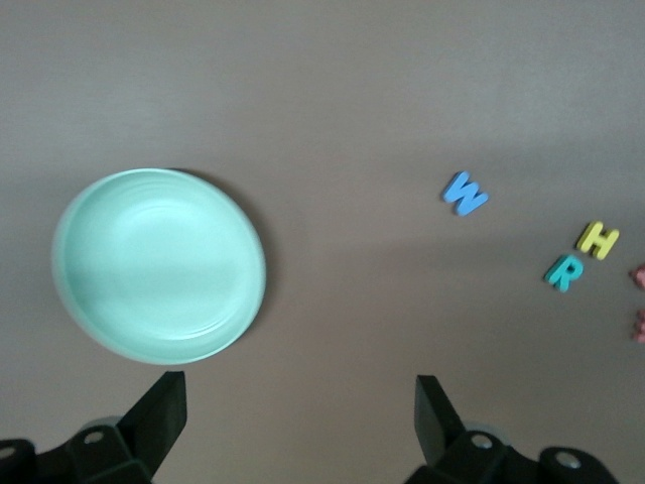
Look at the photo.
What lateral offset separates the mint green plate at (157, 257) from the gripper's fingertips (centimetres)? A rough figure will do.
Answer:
It's 16 cm left.
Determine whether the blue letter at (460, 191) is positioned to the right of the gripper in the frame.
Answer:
yes
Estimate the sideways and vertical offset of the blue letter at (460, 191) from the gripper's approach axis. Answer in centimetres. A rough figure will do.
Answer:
Move the gripper 14 cm right and 10 cm up.
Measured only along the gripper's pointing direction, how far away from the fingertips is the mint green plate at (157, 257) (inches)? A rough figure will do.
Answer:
The mint green plate at (157, 257): 9 in.
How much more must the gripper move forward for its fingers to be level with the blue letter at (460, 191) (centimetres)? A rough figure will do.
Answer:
The blue letter at (460, 191) is 23 cm ahead.
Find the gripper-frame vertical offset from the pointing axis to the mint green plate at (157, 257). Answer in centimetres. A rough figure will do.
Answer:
You'd move 3 cm up.
